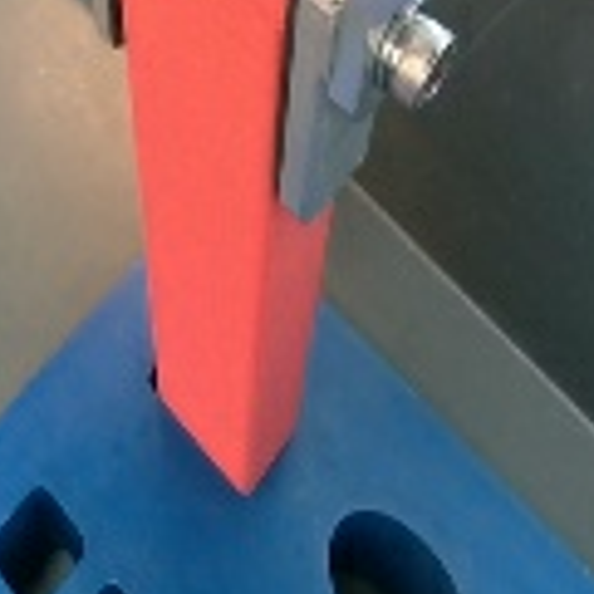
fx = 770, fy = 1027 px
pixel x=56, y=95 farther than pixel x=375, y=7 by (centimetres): 24.6
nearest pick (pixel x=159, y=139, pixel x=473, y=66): pixel x=159, y=139
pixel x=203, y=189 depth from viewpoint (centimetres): 15.0
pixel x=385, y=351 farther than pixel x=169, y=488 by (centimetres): 8.6
